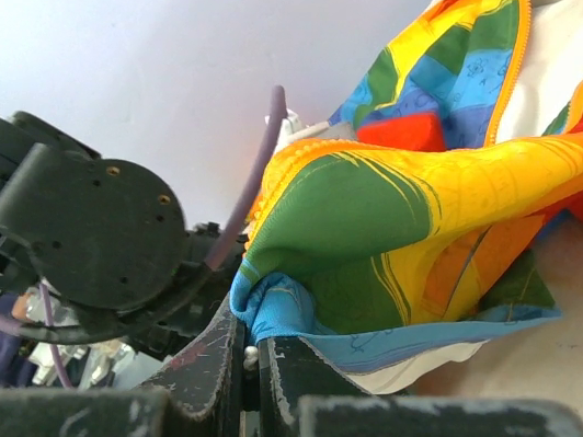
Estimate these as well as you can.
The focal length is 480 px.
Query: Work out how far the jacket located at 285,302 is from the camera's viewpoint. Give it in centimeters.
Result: 13.2 cm
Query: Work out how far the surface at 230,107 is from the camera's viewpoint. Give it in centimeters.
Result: 73.0 cm
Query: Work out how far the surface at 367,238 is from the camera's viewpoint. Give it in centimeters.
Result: 15.2 cm
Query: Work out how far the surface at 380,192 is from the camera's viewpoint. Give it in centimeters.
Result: 15.1 cm
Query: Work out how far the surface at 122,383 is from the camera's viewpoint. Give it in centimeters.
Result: 81.2 cm
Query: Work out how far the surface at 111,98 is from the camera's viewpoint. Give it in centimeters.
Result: 70.0 cm
